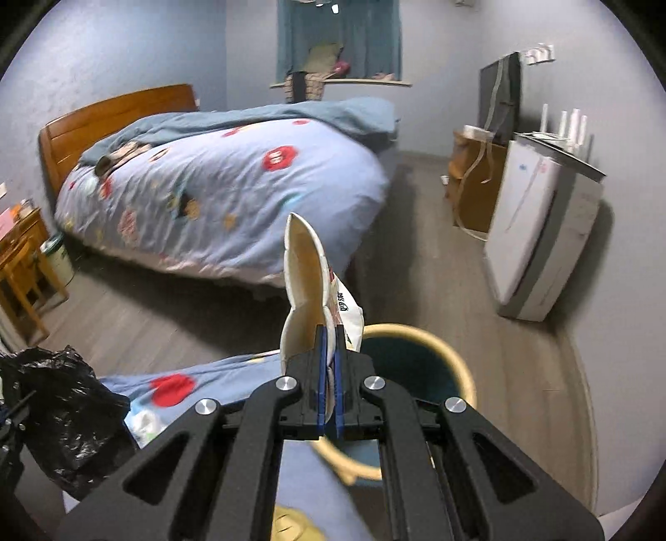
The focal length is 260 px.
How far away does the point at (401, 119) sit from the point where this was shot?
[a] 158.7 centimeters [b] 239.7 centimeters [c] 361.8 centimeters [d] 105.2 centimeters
b
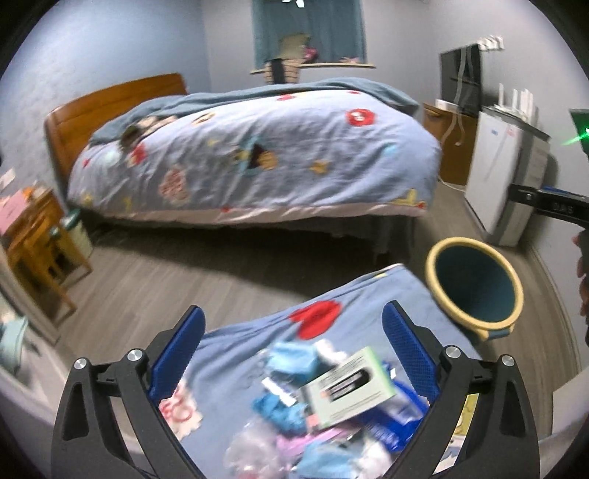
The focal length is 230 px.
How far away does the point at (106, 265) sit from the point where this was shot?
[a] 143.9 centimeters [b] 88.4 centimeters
b
